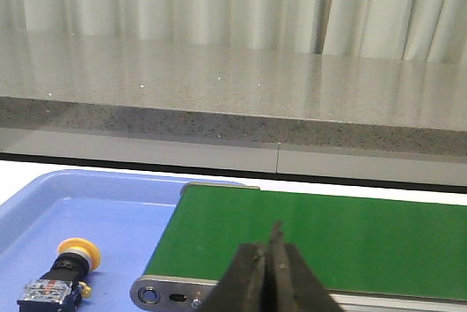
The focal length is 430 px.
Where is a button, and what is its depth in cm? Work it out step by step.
Pixel: (60, 279)
Opposite edges: (43, 275), (81, 301)
Size in the image = sqrt((81 - 43)^2 + (301 - 275)^2) = 46 px
Actual size: about 3.7 cm
Depth = focal length * actual size / size in the image = 430 * 3.7 / 46 = 34.6 cm
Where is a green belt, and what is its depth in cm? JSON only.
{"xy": [382, 244], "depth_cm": 36.9}
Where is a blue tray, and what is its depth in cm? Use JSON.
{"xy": [39, 209], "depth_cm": 49.0}
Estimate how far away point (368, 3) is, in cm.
112.2
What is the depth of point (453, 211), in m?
0.43
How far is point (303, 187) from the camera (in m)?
0.62
